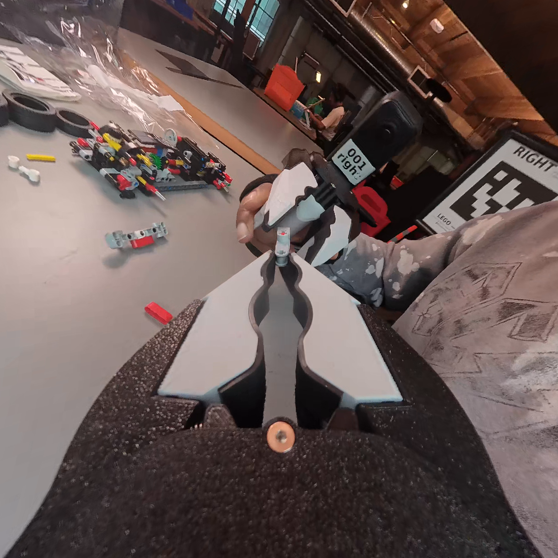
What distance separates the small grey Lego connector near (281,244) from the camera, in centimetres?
Roughly 13.9 centimetres from the viewpoint.
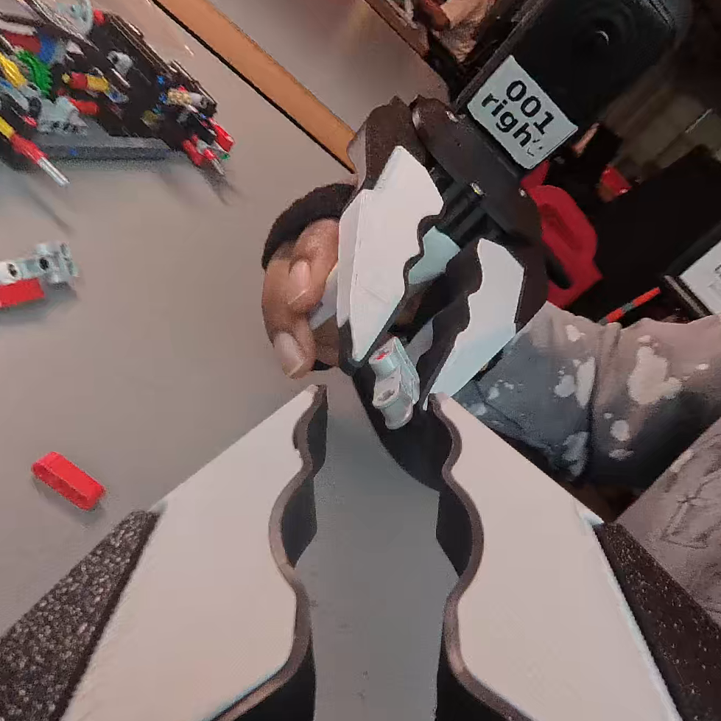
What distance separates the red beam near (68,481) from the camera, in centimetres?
Roughly 20.1 centimetres from the viewpoint.
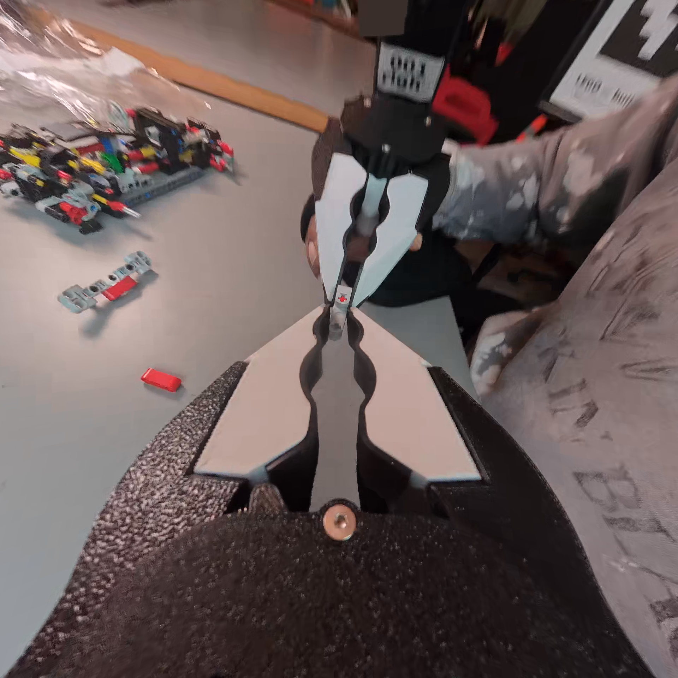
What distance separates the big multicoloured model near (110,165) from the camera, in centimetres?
Roughly 27.5 centimetres from the viewpoint.
